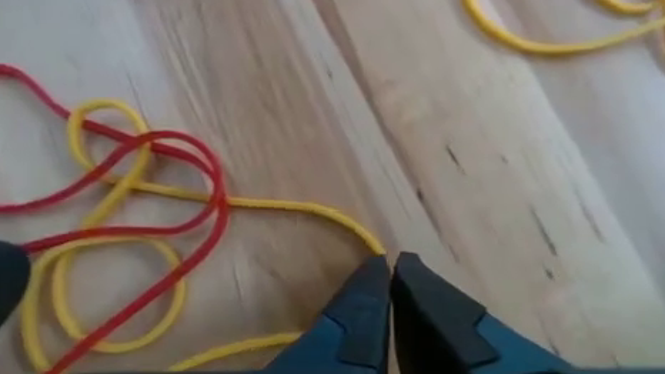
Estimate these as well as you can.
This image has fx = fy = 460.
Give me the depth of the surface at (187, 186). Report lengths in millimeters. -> 114 millimeters.
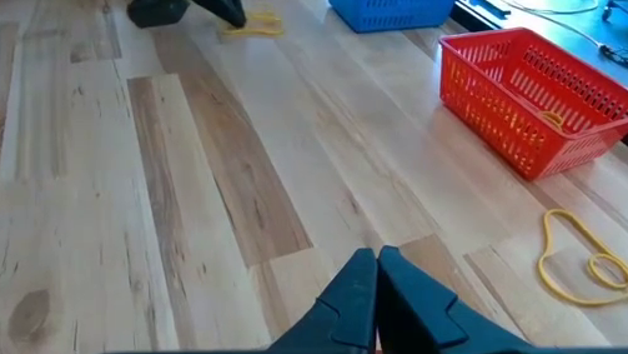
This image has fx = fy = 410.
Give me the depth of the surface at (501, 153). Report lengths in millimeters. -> 332 millimeters.
